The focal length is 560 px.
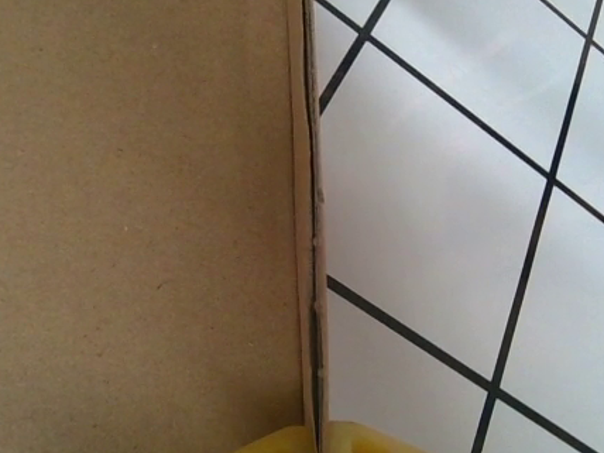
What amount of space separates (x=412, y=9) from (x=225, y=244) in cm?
14.3

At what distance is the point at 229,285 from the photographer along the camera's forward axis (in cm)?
15.5

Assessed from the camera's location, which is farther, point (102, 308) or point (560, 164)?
point (560, 164)

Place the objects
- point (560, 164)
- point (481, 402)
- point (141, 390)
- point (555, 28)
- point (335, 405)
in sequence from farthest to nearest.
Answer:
1. point (555, 28)
2. point (560, 164)
3. point (481, 402)
4. point (335, 405)
5. point (141, 390)

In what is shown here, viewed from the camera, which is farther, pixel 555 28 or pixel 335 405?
pixel 555 28

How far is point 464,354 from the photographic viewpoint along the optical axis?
0.186 metres

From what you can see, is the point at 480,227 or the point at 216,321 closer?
the point at 216,321

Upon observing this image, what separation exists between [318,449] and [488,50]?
0.721 ft

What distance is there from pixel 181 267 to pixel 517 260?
0.130m

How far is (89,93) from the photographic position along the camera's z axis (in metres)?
0.161

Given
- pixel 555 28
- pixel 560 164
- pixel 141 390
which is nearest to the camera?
pixel 141 390

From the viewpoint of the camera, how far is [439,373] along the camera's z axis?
0.180m

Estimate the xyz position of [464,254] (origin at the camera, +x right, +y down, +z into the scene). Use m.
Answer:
(0.059, 0.010, 0.202)

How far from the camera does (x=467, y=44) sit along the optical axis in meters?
0.245

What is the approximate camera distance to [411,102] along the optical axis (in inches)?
8.60

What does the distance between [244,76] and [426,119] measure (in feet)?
0.253

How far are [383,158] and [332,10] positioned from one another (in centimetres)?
6.4

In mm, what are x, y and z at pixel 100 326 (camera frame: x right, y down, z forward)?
(-51, 26, 141)

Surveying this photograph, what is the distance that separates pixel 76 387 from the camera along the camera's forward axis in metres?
0.133

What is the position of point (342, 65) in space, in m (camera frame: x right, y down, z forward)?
(0.015, -0.060, 0.210)

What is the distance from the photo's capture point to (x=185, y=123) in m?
0.168

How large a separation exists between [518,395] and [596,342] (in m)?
0.049

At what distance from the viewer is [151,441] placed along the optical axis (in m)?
0.133
